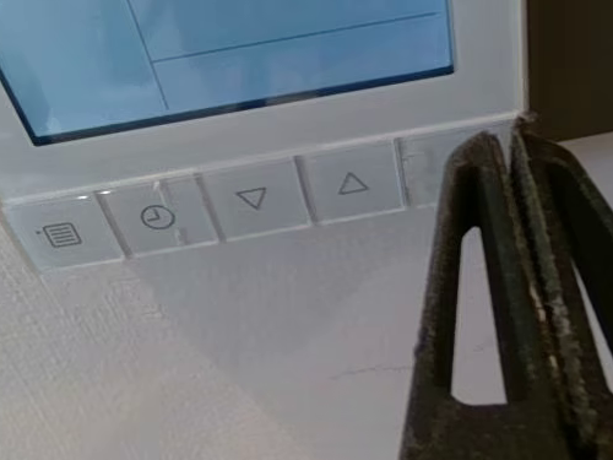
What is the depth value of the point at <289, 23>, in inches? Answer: 4.7 in
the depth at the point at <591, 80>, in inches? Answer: 5.2 in
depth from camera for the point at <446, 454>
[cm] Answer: 7.7 cm
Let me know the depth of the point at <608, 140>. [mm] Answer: 154 mm
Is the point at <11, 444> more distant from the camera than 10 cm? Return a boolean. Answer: True
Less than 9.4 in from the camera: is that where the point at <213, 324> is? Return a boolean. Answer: True
